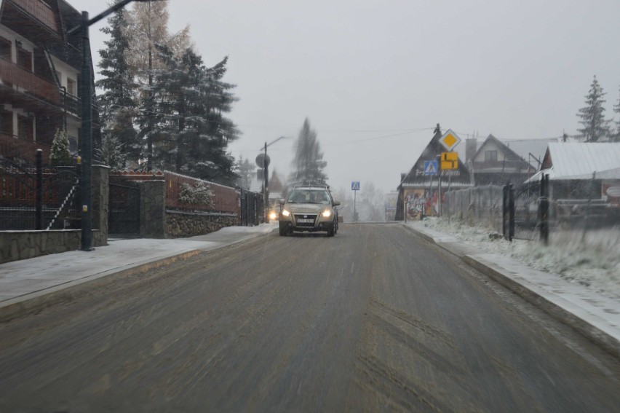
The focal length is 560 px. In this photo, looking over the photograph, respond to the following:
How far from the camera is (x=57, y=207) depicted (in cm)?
1235

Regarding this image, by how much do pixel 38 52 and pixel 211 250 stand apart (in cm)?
1765

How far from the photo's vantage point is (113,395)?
3.34 metres

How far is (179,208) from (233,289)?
1098 centimetres

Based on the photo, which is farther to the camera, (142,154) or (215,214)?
(142,154)

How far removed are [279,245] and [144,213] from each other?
4093 millimetres

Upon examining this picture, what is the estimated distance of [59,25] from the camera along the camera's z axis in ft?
85.0

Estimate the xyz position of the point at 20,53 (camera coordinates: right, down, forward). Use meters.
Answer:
(-12.26, -6.46, 23.47)

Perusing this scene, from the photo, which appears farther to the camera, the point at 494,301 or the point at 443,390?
the point at 494,301

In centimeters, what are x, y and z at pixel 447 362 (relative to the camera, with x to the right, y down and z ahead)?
(102, 115, 410)

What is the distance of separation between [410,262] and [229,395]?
786 centimetres

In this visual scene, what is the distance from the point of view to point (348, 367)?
3932mm

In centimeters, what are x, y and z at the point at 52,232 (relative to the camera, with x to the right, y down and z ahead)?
(-497, 50, 1069)

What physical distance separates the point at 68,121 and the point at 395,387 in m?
27.9

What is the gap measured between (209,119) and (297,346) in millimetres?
30950

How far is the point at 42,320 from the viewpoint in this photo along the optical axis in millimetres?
5543

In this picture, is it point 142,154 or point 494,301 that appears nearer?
point 494,301

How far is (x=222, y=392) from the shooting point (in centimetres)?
340

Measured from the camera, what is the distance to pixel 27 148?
2102cm

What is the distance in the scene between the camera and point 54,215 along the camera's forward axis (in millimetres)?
12102

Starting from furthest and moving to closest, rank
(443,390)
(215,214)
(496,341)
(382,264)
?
(215,214)
(382,264)
(496,341)
(443,390)

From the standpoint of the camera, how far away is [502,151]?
61.4m

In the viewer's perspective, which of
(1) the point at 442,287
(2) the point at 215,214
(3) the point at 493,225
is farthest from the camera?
(2) the point at 215,214
